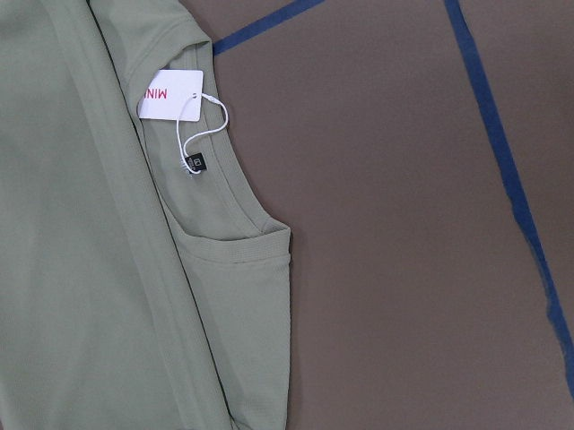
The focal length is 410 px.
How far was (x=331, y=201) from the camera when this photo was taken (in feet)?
1.001

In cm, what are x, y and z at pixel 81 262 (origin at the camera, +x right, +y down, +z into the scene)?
(-18.9, 4.5, 37.9)

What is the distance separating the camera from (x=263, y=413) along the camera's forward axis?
1.068 ft

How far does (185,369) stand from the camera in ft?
1.138

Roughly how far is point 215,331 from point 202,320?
0.050 ft

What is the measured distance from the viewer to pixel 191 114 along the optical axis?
33.3 centimetres

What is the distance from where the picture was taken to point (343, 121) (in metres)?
0.298

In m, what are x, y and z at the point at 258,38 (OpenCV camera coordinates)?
(-0.022, -0.133, 0.314)

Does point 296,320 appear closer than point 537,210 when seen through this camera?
No

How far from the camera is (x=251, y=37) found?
0.317 meters

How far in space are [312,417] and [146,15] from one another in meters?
0.347

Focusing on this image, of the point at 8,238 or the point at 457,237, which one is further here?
the point at 8,238

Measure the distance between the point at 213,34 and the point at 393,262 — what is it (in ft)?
0.733

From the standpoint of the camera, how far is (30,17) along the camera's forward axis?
37.7cm

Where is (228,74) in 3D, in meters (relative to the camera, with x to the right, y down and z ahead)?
(-0.047, -0.109, 0.325)

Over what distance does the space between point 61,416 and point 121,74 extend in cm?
32.5

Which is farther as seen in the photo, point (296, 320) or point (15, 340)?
point (15, 340)

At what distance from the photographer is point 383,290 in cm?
29.7

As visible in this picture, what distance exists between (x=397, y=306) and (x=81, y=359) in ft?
0.968

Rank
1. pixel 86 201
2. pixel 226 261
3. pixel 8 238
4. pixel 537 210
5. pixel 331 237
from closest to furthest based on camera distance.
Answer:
pixel 537 210
pixel 331 237
pixel 226 261
pixel 86 201
pixel 8 238

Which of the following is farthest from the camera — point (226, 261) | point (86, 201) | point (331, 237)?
point (86, 201)

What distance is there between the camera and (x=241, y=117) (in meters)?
0.324

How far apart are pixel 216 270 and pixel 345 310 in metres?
0.107
